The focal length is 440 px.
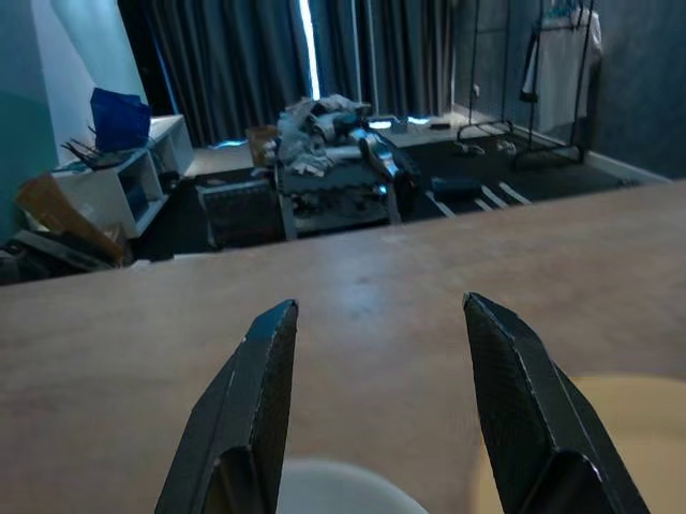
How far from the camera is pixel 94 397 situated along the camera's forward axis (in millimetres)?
349

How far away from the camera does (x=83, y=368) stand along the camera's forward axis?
1.263ft

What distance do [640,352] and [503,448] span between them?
0.307 meters

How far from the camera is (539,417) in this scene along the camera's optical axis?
7.0 cm

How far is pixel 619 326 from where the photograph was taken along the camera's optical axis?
1.160 ft

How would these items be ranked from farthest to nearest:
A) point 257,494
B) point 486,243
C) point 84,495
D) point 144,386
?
point 486,243, point 144,386, point 84,495, point 257,494

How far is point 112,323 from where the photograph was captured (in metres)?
0.443

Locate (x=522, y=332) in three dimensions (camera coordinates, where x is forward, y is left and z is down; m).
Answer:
(0.086, -0.035, 0.015)

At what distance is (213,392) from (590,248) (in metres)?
0.485

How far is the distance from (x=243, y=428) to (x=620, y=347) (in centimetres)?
34.8

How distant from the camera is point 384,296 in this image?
1.407 ft

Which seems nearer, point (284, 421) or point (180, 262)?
point (284, 421)

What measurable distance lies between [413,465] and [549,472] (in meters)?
0.207

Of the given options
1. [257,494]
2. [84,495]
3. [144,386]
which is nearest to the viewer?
[257,494]

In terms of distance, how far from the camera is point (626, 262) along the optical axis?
437 millimetres

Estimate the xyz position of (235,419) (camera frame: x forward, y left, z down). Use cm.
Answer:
(6.9, 1.8, 2.6)

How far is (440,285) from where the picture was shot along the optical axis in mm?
437

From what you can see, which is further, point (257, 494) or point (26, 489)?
point (26, 489)

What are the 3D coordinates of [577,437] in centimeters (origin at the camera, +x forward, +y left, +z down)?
(6.7, -3.5, 2.8)

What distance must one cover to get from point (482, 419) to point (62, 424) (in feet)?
1.135

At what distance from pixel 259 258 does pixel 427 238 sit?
204 millimetres

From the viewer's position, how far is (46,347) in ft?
1.379

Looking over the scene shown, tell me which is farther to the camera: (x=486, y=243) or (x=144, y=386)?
(x=486, y=243)
